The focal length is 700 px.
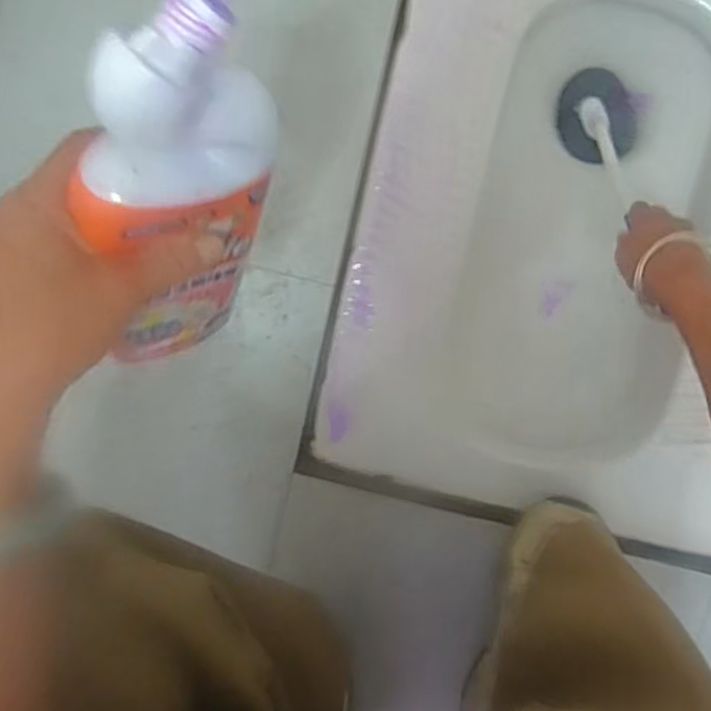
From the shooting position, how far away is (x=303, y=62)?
25.74 inches

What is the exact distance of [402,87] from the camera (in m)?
0.63

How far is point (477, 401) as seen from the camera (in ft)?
2.27

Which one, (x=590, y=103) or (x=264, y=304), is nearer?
(x=264, y=304)

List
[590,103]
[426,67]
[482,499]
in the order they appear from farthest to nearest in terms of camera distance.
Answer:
1. [590,103]
2. [482,499]
3. [426,67]

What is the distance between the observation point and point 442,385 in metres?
0.69

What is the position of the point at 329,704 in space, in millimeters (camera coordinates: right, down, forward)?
(-17, 294, 631)

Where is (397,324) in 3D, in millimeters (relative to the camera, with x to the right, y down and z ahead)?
(44, -31, 679)

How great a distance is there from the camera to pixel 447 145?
64.0 cm

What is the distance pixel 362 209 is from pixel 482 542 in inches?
13.45

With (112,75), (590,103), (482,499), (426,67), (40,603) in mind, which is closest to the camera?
(112,75)

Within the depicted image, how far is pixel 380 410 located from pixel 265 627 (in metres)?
0.23

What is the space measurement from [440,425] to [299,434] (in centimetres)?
13.6

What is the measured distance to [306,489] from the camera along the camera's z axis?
0.71 meters

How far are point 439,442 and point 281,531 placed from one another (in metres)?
0.17

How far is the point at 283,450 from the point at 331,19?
1.341 feet

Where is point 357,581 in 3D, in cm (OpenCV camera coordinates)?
(0.7, 21.6, 70.5)

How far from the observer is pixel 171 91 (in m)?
0.27

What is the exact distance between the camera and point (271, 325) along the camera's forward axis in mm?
685

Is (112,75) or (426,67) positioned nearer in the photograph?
(112,75)

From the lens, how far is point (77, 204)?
12.45 inches

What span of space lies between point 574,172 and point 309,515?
45.0 cm

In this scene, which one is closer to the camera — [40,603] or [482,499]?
[40,603]
